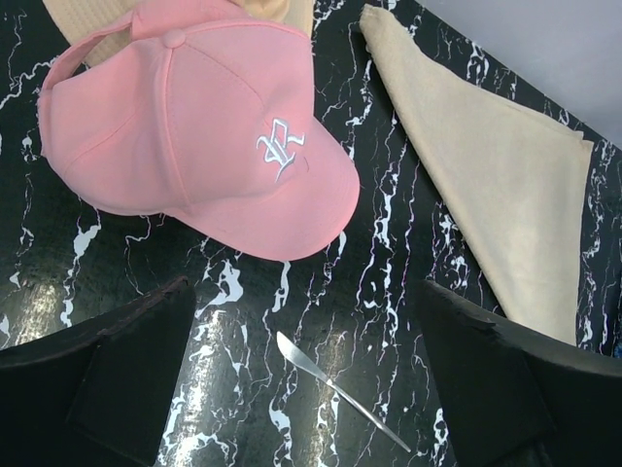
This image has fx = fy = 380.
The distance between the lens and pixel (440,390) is 0.122 m.
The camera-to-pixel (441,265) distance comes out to 0.479 m.
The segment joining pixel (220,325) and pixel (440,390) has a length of 0.260 m.
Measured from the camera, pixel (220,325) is 0.347 m away.
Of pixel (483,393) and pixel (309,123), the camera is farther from pixel (309,123).
